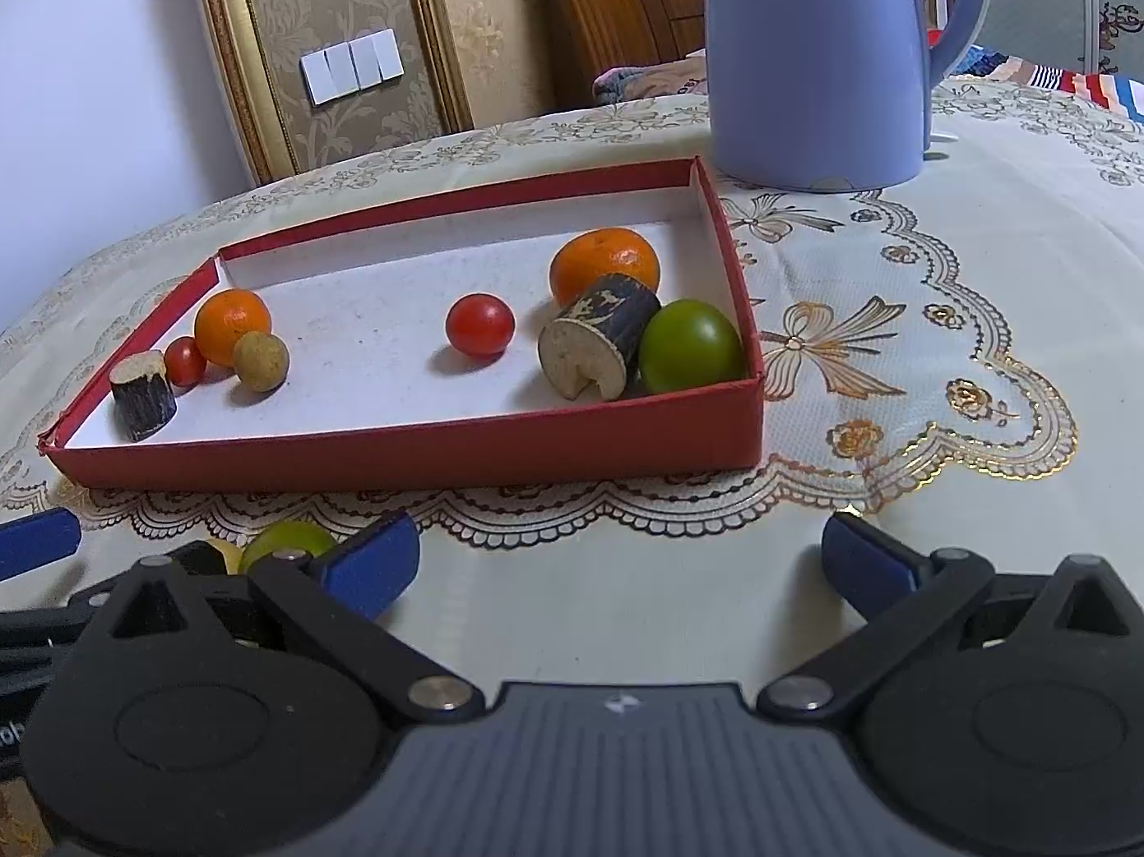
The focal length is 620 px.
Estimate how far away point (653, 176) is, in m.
0.316
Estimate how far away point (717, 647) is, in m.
0.136
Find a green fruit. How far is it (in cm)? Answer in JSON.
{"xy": [689, 342], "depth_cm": 19.0}
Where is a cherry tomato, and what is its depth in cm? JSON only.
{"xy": [479, 324], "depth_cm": 23.4}
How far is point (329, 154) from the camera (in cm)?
91.6
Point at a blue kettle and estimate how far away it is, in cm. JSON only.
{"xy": [822, 67], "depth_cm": 31.2}
